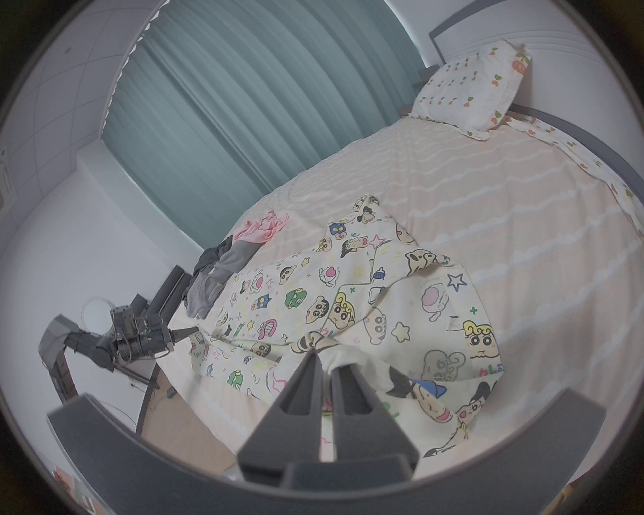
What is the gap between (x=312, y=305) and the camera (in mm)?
291

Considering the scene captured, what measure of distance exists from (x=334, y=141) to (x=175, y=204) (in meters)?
2.090

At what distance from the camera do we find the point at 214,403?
25.9 cm

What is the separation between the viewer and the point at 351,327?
0.743 feet

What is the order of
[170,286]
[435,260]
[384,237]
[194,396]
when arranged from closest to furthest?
[435,260]
[384,237]
[194,396]
[170,286]

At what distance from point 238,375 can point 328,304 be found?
0.207 meters

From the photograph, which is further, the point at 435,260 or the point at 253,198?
the point at 253,198

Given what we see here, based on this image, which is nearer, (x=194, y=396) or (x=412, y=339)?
(x=412, y=339)

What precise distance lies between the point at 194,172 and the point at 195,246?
1.228 metres

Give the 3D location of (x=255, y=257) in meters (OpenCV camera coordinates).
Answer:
(-0.246, 0.000, 0.619)

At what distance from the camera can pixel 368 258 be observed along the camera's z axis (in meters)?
0.293

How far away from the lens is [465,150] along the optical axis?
323mm

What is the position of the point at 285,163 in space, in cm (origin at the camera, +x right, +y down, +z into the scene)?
(-31.9, -84.0, 141.4)

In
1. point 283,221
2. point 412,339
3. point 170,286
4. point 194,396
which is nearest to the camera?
point 412,339

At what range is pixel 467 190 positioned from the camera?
0.820 ft

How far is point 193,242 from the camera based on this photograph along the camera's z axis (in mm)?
2301

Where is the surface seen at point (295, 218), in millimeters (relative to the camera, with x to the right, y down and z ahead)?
(-91, -138, 604)

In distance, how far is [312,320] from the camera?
265 millimetres

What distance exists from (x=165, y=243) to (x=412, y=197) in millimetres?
2874

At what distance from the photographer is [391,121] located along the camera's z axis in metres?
1.122

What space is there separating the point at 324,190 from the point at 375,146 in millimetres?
374

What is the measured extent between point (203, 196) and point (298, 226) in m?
1.835

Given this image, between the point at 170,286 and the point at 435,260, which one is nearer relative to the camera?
the point at 435,260
